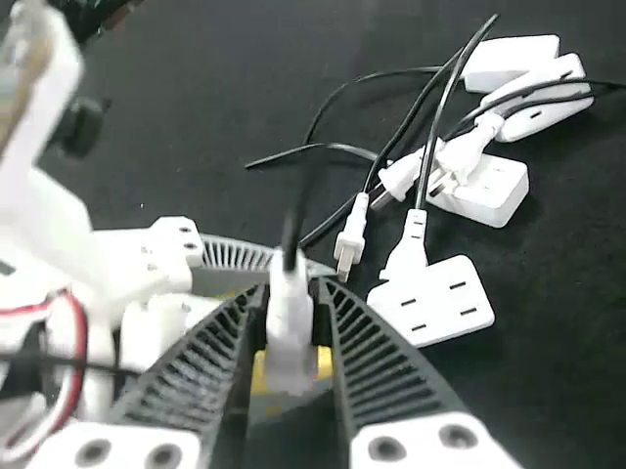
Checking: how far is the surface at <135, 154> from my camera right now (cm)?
34.9

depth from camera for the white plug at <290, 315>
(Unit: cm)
11.6

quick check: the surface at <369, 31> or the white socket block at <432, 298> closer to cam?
white socket block at <432, 298>

